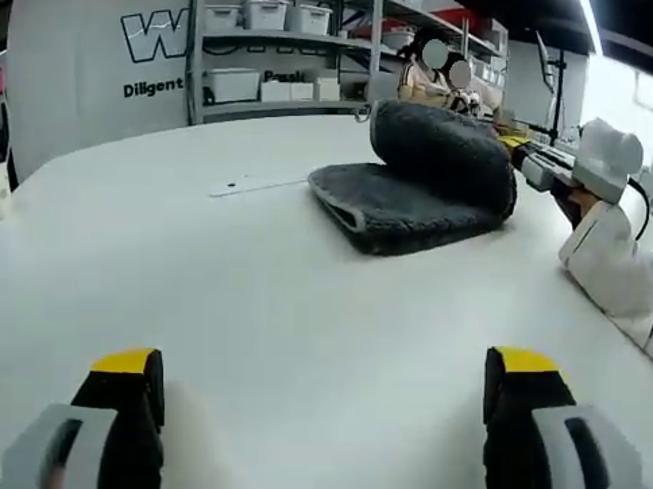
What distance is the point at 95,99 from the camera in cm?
150.8

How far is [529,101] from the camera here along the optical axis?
164.37 inches

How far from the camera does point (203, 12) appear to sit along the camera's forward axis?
48.60 inches

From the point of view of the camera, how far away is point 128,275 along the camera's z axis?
0.186 m

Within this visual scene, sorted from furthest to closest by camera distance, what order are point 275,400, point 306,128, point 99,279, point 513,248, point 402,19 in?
point 402,19 > point 306,128 > point 513,248 > point 99,279 > point 275,400

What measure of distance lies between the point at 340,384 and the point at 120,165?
0.545 m

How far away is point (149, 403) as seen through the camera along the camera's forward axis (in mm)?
71

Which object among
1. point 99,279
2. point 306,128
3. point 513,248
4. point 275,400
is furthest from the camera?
point 306,128

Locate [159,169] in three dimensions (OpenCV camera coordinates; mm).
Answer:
(-279, -123, 406)

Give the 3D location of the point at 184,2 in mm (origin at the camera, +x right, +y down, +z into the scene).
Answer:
(-1190, -2005, 1494)

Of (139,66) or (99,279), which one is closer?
(99,279)

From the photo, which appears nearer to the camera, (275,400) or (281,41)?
(275,400)

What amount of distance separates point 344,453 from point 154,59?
264.8 cm

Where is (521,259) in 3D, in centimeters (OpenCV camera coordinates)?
(19.7, 1.8, 24.0)

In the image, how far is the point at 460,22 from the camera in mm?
3220

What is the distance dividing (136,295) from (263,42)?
2.717 metres

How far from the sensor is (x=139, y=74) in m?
1.654

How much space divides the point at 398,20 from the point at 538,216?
355.2 cm

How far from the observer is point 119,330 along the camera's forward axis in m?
0.142

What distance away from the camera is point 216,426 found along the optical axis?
107 millimetres

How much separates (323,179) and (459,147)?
15.7 centimetres

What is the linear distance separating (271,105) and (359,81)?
4.045 feet

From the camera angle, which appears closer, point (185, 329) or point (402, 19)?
point (185, 329)
